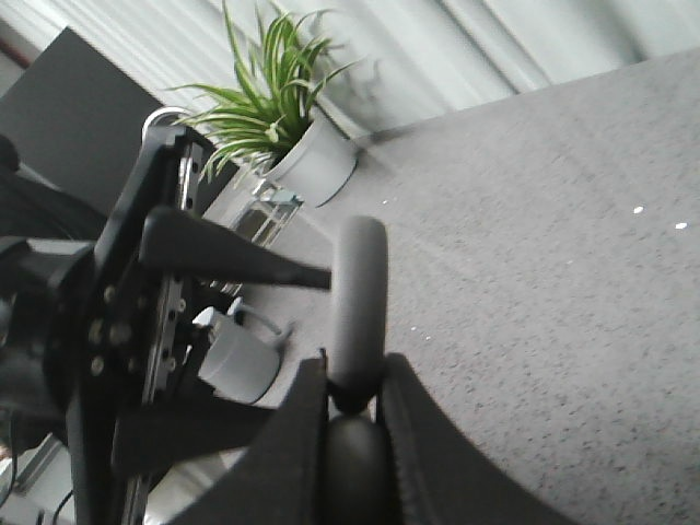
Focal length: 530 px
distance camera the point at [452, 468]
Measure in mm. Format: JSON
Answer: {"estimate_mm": 72}
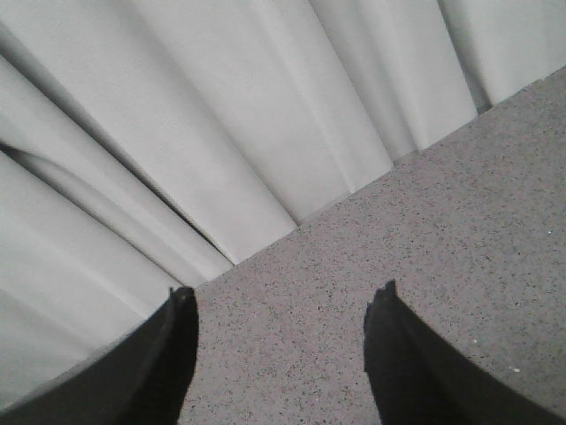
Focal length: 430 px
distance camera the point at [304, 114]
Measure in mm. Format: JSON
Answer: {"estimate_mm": 507}
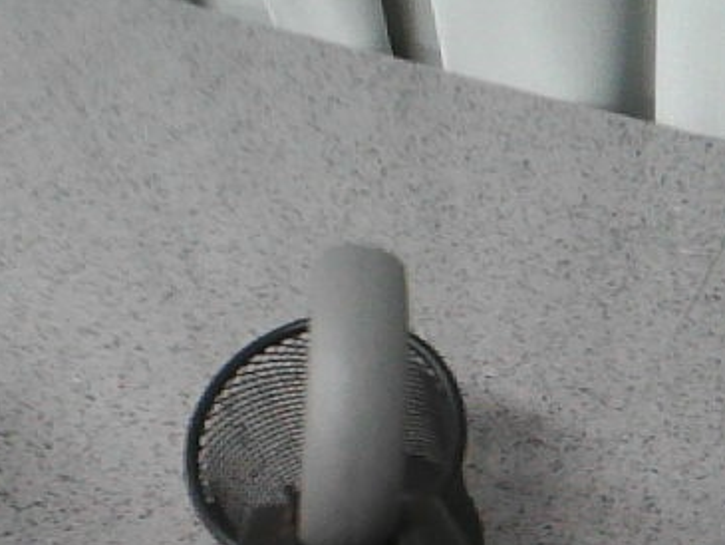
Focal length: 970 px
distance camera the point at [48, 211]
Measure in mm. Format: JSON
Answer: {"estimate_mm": 528}
